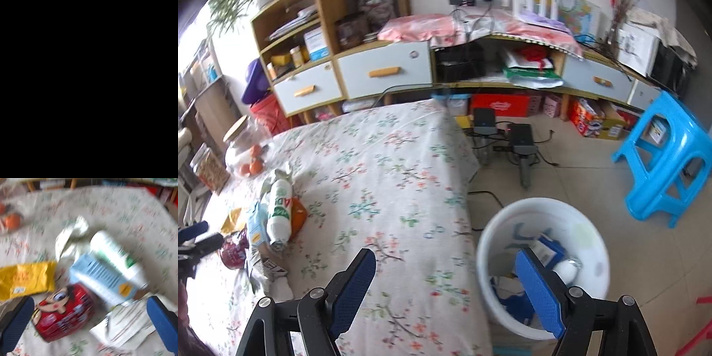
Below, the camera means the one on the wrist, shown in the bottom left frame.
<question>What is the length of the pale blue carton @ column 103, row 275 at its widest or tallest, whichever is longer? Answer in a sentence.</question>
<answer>The length of the pale blue carton @ column 103, row 275 is about 0.090 metres.</answer>
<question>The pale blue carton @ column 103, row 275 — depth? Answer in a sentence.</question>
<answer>The picture puts the pale blue carton @ column 103, row 275 at a depth of 0.173 metres.</answer>
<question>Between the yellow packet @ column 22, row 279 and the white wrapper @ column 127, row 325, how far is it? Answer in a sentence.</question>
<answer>The distance from the white wrapper @ column 127, row 325 to the yellow packet @ column 22, row 279 is 0.176 metres.</answer>
